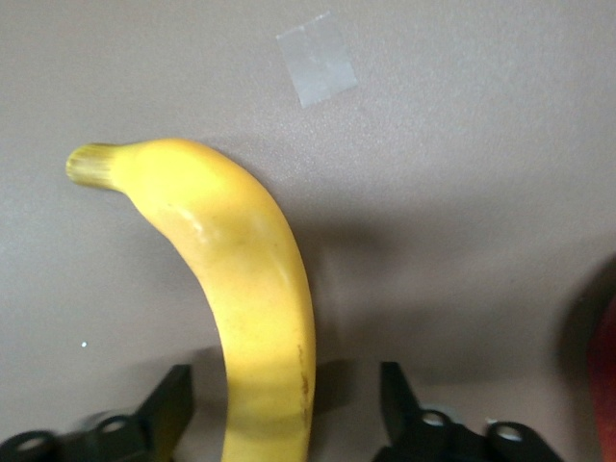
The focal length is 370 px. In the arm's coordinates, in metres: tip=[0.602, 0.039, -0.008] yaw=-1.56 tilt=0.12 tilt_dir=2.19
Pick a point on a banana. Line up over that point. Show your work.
Banana: at (245, 290)
Spot straight below the gripper: (287, 376)
Error right in the picture: about -0.006 m
Error up in the picture: about 0.050 m
Picture right, in the arm's axes = (cos(yaw), sin(yaw)) = (cos(-1.56), sin(-1.56)) = (0.011, -1.000)
Picture up, in the arm's axes = (-sin(yaw), cos(yaw)) = (1.000, 0.011)
Move = error right * picture right + error up * picture up = -0.006 * (0.011, -1.000) + 0.050 * (1.000, 0.011) = (0.050, 0.007) m
Goal = tip + move = (0.602, 0.039) + (0.050, 0.007) = (0.652, 0.046) m
Length of the move = sqrt(0.050^2 + 0.007^2) = 0.050 m
Lined up already (within 0.02 m)? 0.050 >= 0.02, so no
